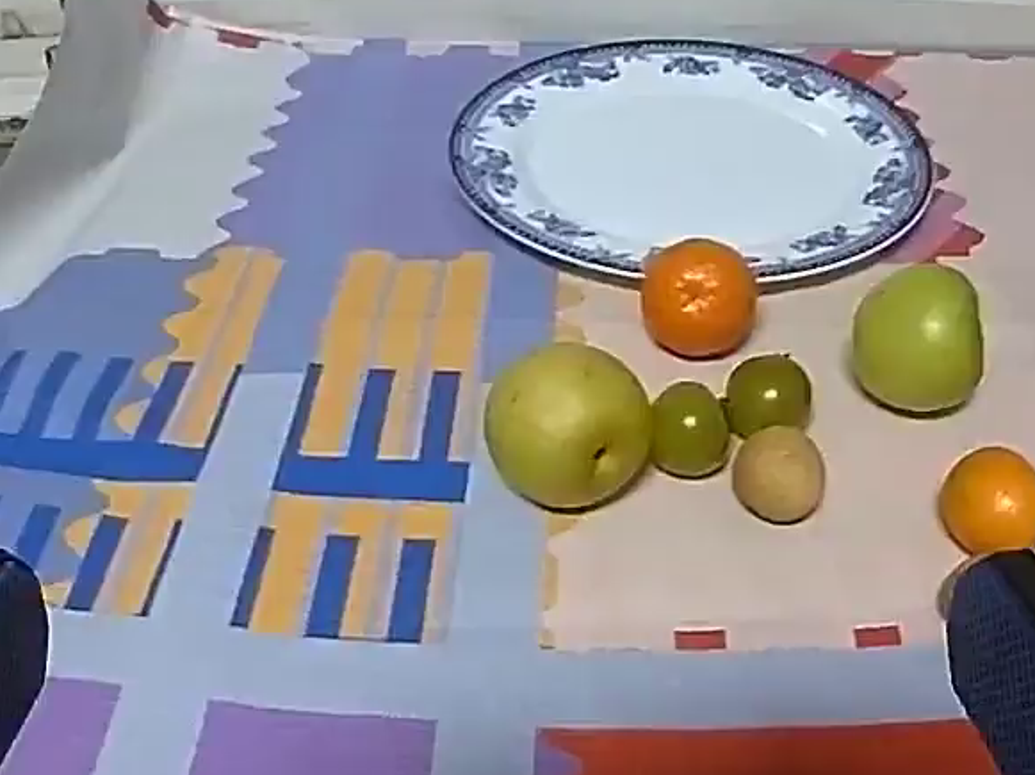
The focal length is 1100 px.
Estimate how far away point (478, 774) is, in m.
0.250
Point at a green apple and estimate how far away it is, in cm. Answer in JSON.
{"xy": [563, 423], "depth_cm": 30.4}
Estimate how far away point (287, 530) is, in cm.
32.2
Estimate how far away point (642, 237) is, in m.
0.445
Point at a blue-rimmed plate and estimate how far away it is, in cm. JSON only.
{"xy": [594, 157], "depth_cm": 50.0}
